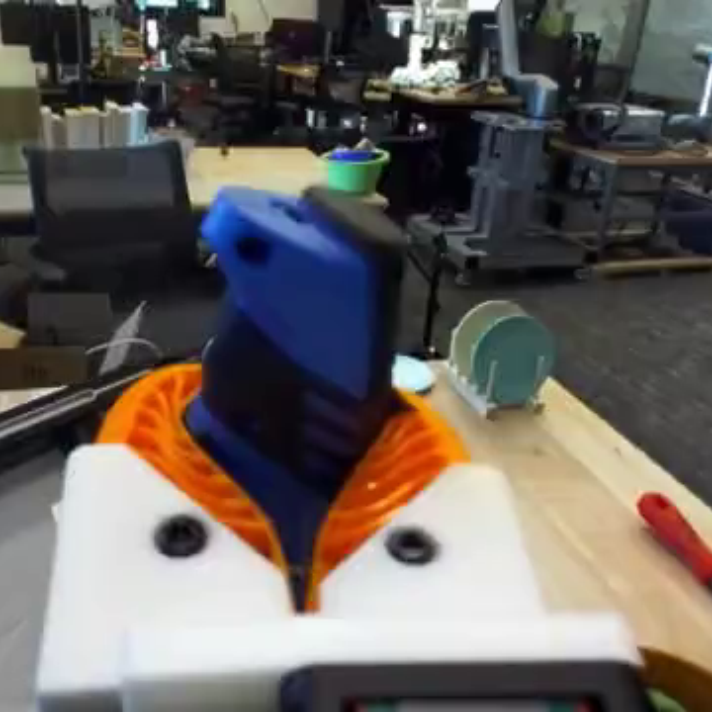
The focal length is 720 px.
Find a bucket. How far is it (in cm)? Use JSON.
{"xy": [353, 167], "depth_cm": 280.0}
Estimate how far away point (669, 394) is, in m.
3.01
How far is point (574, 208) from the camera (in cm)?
499.8
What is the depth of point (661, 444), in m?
2.65
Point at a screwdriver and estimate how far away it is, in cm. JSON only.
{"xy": [679, 536], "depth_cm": 67.1}
